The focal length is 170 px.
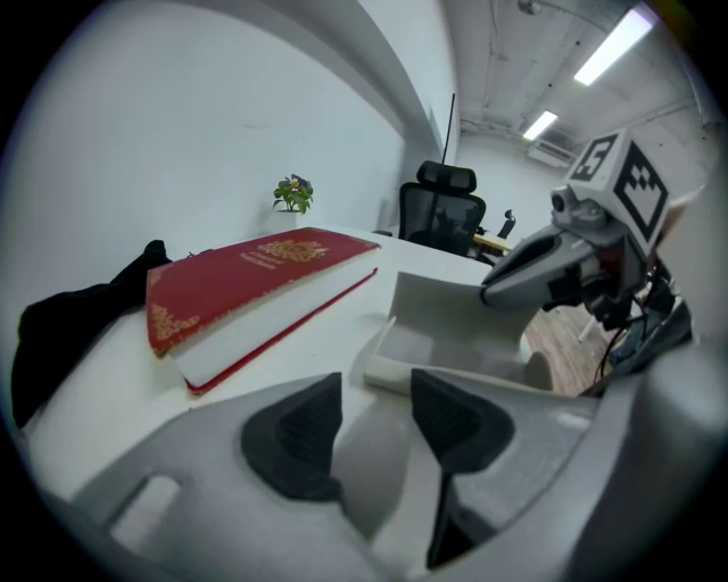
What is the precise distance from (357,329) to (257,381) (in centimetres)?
9.5

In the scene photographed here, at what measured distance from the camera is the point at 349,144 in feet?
1.819

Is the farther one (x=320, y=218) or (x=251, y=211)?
(x=320, y=218)

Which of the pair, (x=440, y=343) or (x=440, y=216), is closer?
(x=440, y=343)

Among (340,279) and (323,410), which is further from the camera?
(340,279)

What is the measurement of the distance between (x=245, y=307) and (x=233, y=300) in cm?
1.0

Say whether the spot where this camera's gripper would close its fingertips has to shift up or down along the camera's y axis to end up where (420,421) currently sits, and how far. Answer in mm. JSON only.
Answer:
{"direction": "down", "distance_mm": 19}

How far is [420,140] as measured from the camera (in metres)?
1.162

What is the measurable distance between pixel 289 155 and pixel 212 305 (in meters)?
0.491

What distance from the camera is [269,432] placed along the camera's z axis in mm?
39

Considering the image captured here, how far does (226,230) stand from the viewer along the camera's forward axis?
0.318m

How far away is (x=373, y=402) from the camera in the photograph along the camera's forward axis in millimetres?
100

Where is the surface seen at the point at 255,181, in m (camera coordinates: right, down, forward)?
(-0.275, -0.264, 0.331)

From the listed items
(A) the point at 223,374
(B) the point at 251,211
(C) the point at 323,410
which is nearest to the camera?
(C) the point at 323,410

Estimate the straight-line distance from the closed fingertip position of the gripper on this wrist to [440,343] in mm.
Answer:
73

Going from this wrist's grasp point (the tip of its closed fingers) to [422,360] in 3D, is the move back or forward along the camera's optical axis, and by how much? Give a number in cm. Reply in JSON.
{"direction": "forward", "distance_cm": 2.3}

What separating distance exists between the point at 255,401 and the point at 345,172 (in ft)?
2.470

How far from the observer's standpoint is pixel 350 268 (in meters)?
0.208

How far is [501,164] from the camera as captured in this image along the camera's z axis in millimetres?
2721

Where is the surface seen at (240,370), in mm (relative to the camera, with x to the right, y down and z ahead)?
(-94, 59, 102)

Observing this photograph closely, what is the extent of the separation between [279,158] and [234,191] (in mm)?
151

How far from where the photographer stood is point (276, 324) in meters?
0.132

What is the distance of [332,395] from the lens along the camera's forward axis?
3.21 inches

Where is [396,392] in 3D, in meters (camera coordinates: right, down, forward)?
(0.019, 0.071, 0.107)

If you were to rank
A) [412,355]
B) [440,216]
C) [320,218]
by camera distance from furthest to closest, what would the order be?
1. [440,216]
2. [320,218]
3. [412,355]

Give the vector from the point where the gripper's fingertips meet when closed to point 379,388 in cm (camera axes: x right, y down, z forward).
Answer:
(-0.1, 1.6, 0.0)

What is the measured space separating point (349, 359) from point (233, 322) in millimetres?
89
